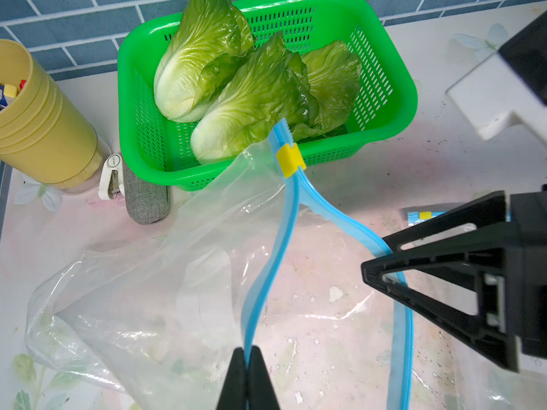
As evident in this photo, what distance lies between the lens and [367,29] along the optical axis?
0.364 metres

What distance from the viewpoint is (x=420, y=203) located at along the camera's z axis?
1.236 ft

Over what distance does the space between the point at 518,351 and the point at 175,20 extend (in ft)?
1.532

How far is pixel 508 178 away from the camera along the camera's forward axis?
404 mm

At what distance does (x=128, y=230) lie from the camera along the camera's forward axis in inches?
12.72

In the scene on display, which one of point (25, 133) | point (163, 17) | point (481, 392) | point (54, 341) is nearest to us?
point (25, 133)

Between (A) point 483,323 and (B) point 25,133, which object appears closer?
(A) point 483,323

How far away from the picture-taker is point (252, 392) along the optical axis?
66 millimetres

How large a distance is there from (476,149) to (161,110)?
0.509 metres

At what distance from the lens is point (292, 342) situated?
0.959ft

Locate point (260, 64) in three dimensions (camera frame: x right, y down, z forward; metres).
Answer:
(-0.016, -0.137, 0.251)

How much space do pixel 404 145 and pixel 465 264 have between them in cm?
31.5

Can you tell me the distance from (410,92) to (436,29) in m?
0.314

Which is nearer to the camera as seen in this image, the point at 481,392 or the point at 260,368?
the point at 260,368

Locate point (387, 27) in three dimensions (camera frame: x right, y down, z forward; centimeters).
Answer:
(22.4, -33.3, 51.8)

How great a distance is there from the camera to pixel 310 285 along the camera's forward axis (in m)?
0.319

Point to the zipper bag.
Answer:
(175, 283)

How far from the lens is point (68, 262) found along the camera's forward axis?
0.300 m
